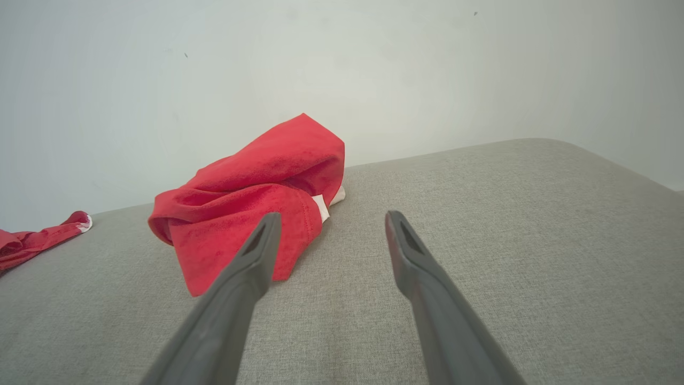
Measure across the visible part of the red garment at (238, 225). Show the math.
Physical size ≈ 18.4 cm
Edge pixels: (179, 260), (343, 166)
Apparent size = √((343 − 179)² + (260 − 166)²) = 189 px
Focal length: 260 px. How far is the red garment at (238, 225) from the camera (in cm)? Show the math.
Distance = focal length × physical size ÷ apparent size = 260 × 18.4 ÷ 189 = 25.3 cm
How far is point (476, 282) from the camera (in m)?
0.20
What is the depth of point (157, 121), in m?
0.59
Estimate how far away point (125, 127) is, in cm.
60.4
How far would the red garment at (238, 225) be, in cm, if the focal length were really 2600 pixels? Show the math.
Distance = focal length × physical size ÷ apparent size = 2600 × 18.4 ÷ 189 = 253.1 cm
